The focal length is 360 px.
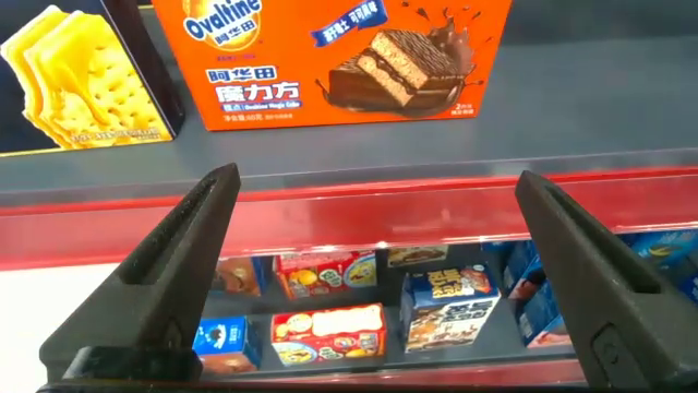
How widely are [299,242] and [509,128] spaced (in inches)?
5.99

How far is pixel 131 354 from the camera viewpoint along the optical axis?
65 millimetres

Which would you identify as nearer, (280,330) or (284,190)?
(284,190)

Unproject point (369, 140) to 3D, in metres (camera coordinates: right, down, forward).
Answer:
(0.013, -0.037, 0.225)

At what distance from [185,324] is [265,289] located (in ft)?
1.731

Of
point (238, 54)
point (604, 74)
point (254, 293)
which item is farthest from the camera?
point (254, 293)

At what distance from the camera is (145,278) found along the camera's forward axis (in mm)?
81

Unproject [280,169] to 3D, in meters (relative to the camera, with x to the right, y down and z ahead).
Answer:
(-0.040, -0.018, 0.210)

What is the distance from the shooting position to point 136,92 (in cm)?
20.3

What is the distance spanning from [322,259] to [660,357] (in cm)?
47.0

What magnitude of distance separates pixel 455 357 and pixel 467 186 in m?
0.390

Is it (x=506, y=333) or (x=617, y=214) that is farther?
(x=506, y=333)

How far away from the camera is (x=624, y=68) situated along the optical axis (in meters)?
0.268

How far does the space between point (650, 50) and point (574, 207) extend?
27.9cm

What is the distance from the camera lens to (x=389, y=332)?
1.726 feet

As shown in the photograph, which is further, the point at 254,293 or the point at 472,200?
the point at 254,293

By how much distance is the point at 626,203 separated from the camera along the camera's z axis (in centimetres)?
20.6

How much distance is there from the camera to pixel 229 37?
184 mm

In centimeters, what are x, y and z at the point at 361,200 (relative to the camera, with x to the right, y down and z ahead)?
(0.7, 0.0, 20.2)

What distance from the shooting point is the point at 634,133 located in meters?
0.228

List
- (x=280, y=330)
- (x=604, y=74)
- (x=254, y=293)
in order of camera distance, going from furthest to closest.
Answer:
(x=254, y=293)
(x=280, y=330)
(x=604, y=74)

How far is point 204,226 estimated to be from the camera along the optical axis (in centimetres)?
9.6

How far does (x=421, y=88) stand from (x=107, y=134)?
0.644 feet
